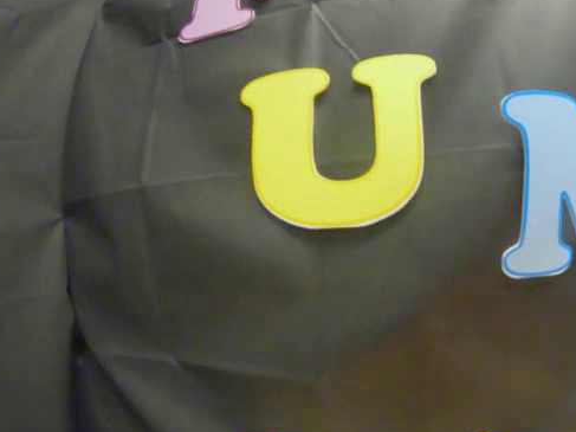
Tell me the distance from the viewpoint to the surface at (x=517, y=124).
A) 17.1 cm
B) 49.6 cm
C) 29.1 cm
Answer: B
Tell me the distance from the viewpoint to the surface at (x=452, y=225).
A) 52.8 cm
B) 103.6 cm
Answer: A
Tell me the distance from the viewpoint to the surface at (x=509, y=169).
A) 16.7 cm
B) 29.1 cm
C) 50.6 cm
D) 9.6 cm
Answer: C
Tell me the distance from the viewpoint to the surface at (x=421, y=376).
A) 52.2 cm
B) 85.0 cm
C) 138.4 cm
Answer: A
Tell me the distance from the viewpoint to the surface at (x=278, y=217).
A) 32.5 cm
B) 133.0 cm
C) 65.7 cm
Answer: C
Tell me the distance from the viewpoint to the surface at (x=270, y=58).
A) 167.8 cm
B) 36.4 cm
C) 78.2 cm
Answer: C
